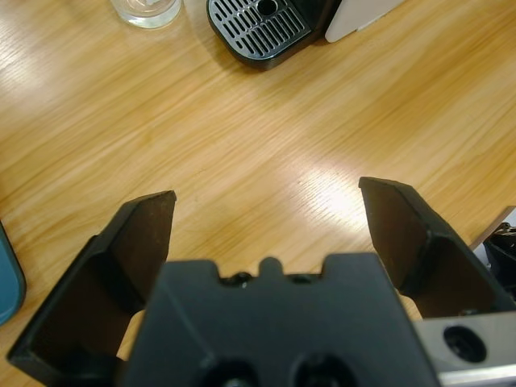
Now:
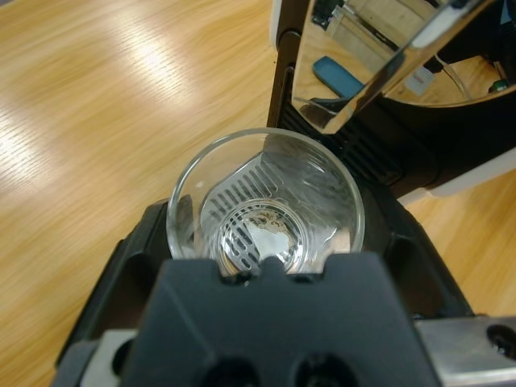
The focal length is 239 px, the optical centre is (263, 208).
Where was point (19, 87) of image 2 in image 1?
out of view
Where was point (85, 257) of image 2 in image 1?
[116, 36]
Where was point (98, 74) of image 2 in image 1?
out of view
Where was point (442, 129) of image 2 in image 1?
out of view
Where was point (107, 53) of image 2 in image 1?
out of view
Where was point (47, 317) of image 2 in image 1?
[90, 75]
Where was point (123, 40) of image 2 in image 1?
out of view
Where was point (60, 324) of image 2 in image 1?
[100, 81]
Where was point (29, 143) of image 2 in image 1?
out of view
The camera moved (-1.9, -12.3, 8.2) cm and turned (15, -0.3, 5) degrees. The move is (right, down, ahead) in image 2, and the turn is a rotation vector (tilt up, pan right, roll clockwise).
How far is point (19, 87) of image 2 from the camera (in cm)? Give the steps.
Same point in image 1: out of view, so can't triangulate
Estimated depth ~ 21.0 cm
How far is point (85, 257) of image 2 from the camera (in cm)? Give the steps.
Same point in image 1: (116, 36)
Lens distortion: small
With the camera's turn undone = (116, 36) rotated by (-15, 0.3, -5) degrees = (126, 129)
Disparity in y = 129 - 257 = -128 px
Pixels from centre = 129 - 208 = -79 px
Depth = (focal length * move down - pixels from centre * move ahead) / disparity = (239 * (-12.3) - (-79) * 8.2) / (-128) = (-2939.7 - (-647.8)) / (-128) = -2291.9 / (-128) = 17.9 cm
